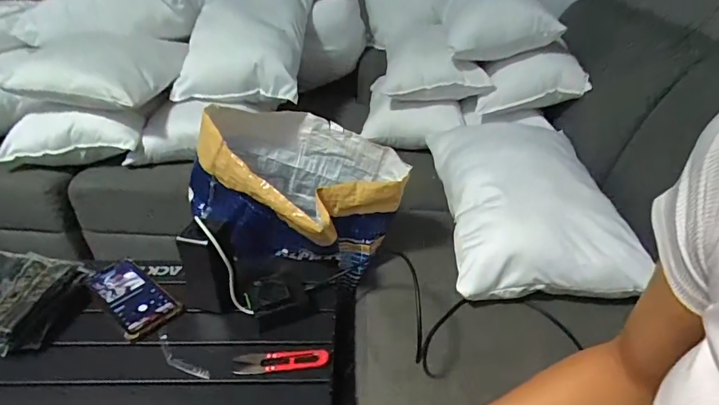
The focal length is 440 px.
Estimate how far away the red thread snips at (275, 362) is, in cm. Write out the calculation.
Edge pixels: (235, 362), (330, 356)
Actual size parallel to the image plane ~ 12.0 cm
Size in pixels = sqrt((330 - 235)**2 + (362 - 356)**2) = 95 px
Depth = focal length * actual size / size in pixels = 440 * 12.0 / 95 = 55.6 cm
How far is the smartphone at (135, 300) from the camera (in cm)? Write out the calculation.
Edge pixels: (113, 263), (157, 326)
Actual size parallel to the image plane ~ 11.4 cm
Size in pixels = sqrt((157 - 113)**2 + (326 - 263)**2) = 77 px
Depth = focal length * actual size / size in pixels = 440 * 11.4 / 77 = 65.1 cm
